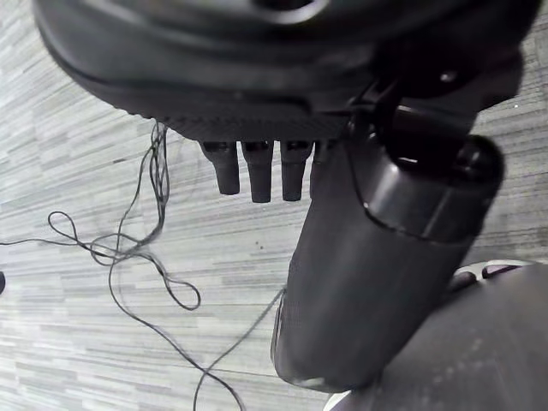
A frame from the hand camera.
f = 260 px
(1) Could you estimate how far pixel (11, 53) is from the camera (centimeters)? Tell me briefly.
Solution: 105.0 centimeters from the camera.
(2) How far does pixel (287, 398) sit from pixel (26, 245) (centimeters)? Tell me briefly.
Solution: It's about 125.9 centimeters.
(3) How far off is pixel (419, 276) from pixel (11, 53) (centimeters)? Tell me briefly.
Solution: Best guess: 168.5 centimeters.
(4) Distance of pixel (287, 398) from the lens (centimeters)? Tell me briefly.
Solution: Its depth is about 67.1 centimeters.
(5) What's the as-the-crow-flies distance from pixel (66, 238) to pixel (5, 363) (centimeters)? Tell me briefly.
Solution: Just about 93.9 centimeters.
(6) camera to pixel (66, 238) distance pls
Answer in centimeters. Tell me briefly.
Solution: Its depth is about 99.6 centimeters.
